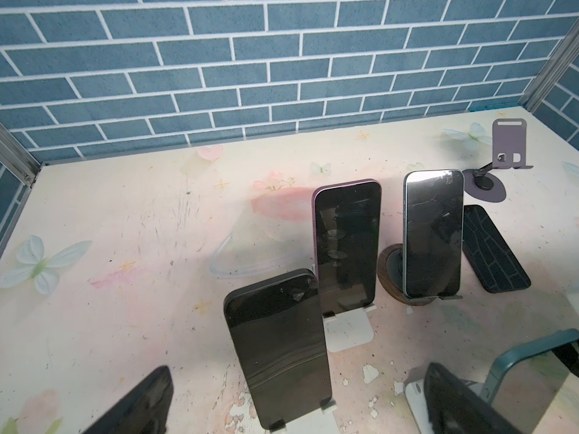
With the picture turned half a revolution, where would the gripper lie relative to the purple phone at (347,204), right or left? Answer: right
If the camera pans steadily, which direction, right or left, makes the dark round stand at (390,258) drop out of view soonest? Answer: left
